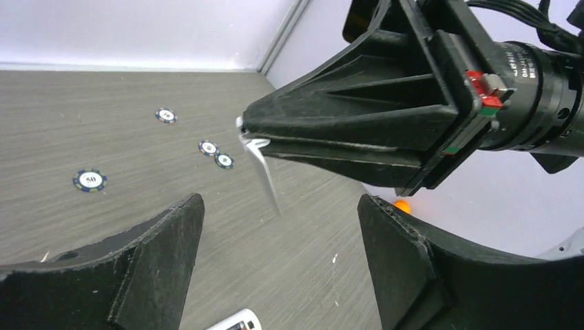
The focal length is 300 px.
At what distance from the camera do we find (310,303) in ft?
1.592

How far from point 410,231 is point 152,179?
0.463 meters

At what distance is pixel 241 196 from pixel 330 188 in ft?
0.846

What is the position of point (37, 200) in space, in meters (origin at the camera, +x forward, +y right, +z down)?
(0.369, -0.320, 0.044)

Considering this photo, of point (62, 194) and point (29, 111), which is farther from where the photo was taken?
point (29, 111)

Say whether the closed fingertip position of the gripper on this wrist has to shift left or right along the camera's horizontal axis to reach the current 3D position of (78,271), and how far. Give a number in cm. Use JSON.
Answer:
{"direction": "left", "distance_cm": 4.0}

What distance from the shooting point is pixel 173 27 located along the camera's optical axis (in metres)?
0.638

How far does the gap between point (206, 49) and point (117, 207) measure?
48.5 centimetres

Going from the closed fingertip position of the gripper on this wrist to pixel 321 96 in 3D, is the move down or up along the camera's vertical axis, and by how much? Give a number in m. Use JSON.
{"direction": "up", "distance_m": 0.048}

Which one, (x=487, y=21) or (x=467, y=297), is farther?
(x=487, y=21)

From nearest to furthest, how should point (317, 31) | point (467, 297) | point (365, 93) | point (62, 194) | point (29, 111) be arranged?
point (467, 297), point (365, 93), point (62, 194), point (29, 111), point (317, 31)

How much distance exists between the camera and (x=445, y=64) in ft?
0.404

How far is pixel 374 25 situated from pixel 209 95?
0.618 meters

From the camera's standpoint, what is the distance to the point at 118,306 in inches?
2.86

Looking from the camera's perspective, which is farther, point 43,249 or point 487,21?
point 487,21

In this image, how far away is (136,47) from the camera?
61.5 centimetres

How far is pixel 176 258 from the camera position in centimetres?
11.1

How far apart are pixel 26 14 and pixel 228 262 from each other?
19.36 inches

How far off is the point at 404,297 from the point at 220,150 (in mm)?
548

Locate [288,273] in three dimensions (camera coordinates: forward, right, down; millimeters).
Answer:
(501, -5, 183)

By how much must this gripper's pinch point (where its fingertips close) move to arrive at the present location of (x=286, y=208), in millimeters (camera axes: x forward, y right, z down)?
(454, -7, 69)

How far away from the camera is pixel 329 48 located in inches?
32.61

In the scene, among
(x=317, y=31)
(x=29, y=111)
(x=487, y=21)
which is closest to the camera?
(x=29, y=111)

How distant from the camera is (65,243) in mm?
354

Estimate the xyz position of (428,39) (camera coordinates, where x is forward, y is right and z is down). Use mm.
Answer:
(138, 64, -59)

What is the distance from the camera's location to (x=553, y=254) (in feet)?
2.077

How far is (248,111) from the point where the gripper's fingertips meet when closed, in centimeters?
5.3
